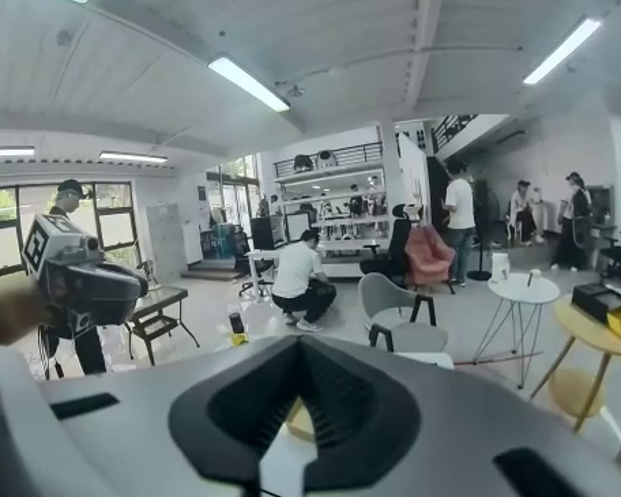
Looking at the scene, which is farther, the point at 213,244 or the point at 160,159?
the point at 213,244

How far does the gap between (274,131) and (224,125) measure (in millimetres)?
1010

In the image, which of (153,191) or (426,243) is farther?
(153,191)

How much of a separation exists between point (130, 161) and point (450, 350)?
6.182m

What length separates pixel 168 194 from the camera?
4.642m

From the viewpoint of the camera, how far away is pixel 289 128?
140.58 inches

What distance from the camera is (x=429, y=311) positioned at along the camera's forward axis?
1.252m

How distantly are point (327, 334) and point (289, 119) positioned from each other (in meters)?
3.154

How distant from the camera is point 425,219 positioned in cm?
482.1

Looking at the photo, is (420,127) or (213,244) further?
(420,127)

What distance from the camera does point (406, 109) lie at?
2784 mm

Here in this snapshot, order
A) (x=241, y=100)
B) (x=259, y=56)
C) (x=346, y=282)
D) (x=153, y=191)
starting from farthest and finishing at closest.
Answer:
(x=153, y=191)
(x=346, y=282)
(x=241, y=100)
(x=259, y=56)

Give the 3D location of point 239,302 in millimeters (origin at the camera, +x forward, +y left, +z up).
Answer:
(3032, 1101, -858)

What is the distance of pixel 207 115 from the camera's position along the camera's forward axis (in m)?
2.482

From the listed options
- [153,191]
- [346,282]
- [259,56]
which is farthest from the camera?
[153,191]

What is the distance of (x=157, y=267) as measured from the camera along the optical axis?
4.042 meters

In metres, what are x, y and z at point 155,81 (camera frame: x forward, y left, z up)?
(1.416, 1.627, 1.763)

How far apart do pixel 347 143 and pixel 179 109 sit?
6350 millimetres

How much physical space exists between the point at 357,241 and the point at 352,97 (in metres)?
2.337

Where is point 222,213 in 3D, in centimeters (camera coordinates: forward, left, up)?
(562.8, 257.9, 102.6)

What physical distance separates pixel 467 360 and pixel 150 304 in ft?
8.840

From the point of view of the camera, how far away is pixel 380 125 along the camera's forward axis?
2.994m

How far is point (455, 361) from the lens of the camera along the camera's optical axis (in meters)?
1.377
